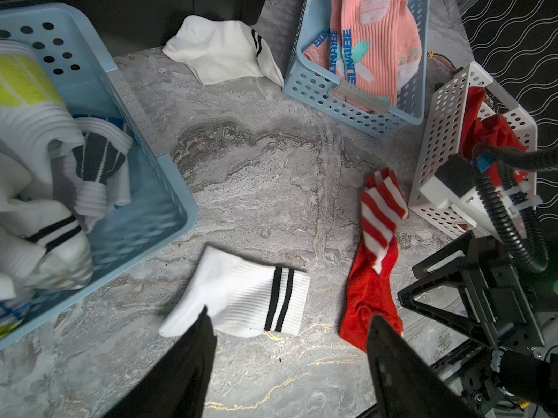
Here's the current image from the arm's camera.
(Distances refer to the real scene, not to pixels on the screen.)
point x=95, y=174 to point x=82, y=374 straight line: 18.0 cm.
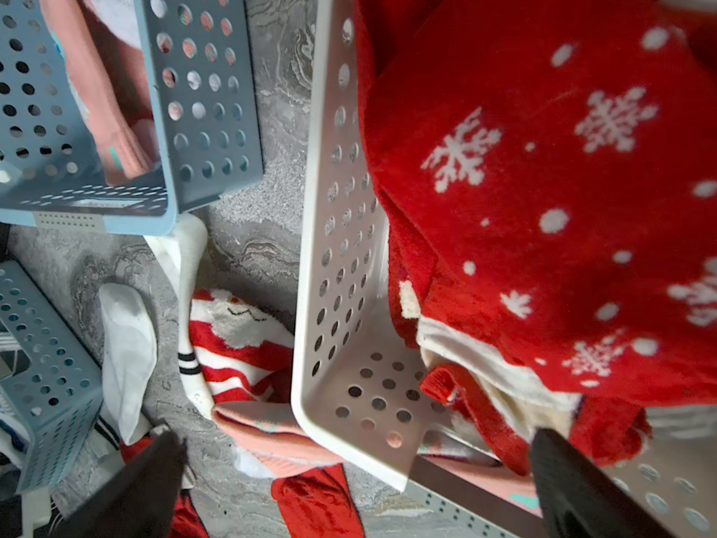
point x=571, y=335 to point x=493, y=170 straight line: 5.2 cm.
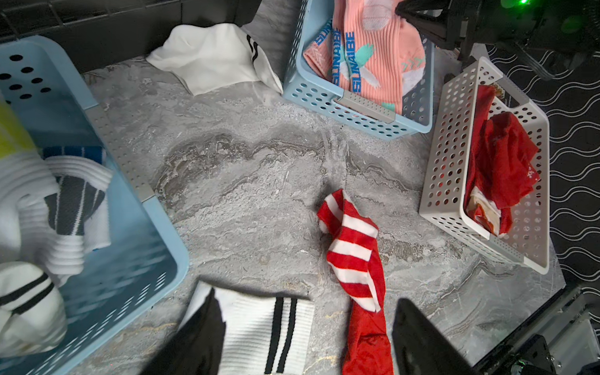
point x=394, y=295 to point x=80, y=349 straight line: 34.8 cm.
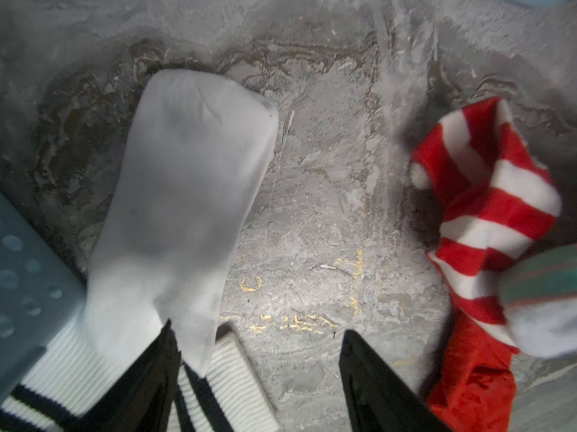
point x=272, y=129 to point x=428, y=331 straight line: 17.9 cm.
